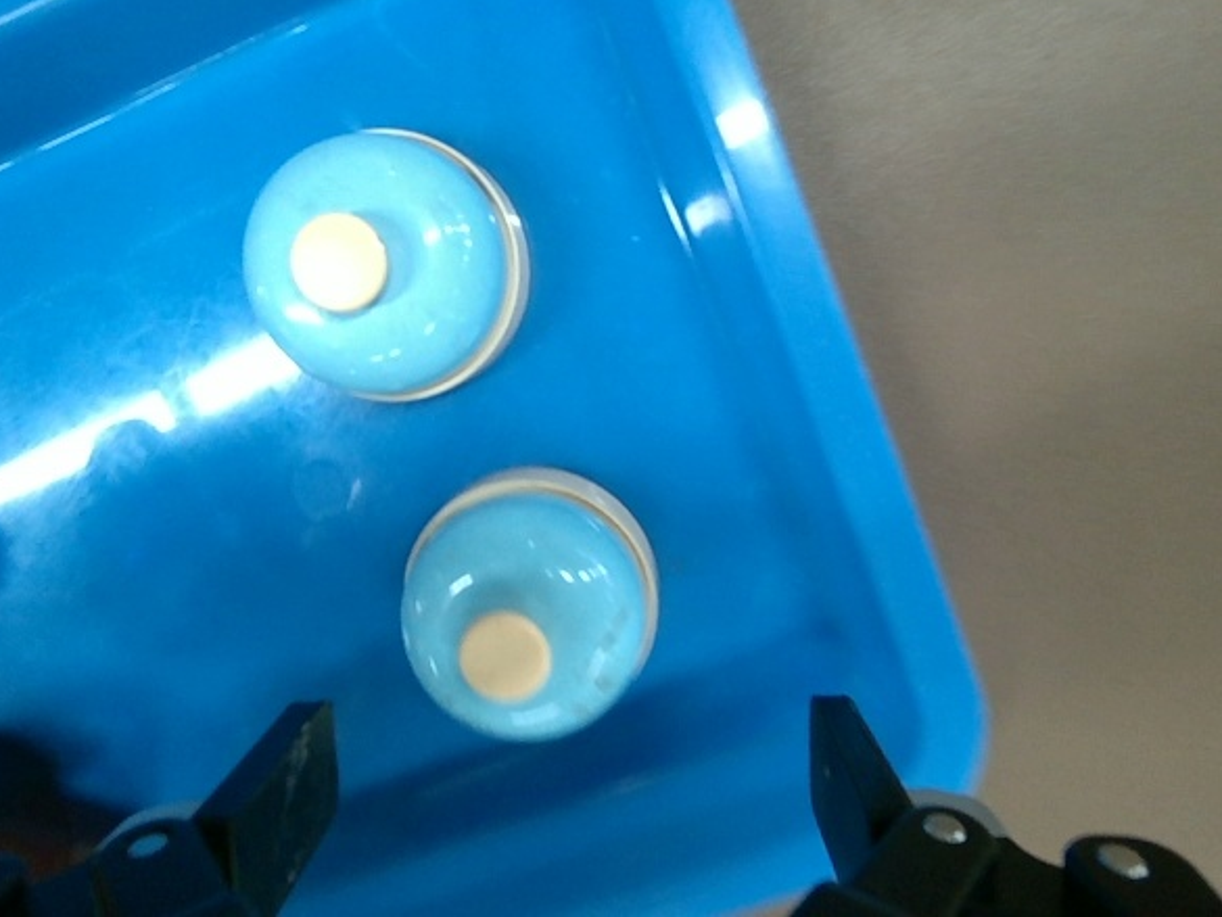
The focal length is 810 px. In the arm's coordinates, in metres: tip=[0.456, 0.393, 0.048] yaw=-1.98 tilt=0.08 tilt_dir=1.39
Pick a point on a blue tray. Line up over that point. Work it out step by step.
Blue tray: pixel (163, 581)
Spot straight below the gripper: (580, 680)
Gap right in the image ~ -0.119 m
Gap up in the image ~ 0.010 m
Image right, in the arm's axes = (cos(yaw), sin(yaw)) = (cos(-1.98), sin(-1.98)) = (-0.398, -0.917)
Image up, in the arm's axes = (-sin(yaw), cos(yaw)) = (0.917, -0.398)
Move = gap right * image right + gap up * image up = -0.119 * (-0.398, -0.917) + 0.010 * (0.917, -0.398) = (0.057, 0.105) m
Target = tip + move = (0.456, 0.393) + (0.057, 0.105) = (0.513, 0.498) m
Length of the move = sqrt(0.057**2 + 0.105**2) = 0.119 m
Lined up already (within 0.02 m)? 0.119 >= 0.02, so no
